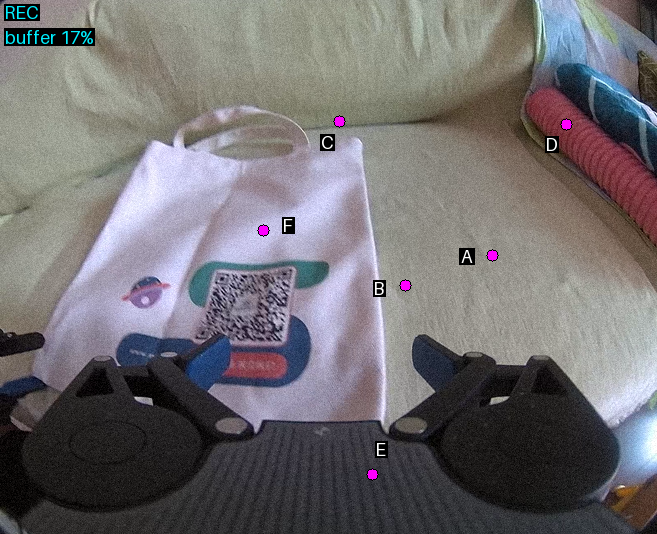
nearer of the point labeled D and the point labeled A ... the point labeled A
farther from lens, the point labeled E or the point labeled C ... the point labeled C
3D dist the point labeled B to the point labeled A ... 114 millimeters
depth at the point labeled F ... 315 millimeters
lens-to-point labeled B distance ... 280 millimeters
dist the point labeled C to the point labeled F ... 373 millimeters
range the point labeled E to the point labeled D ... 635 millimeters
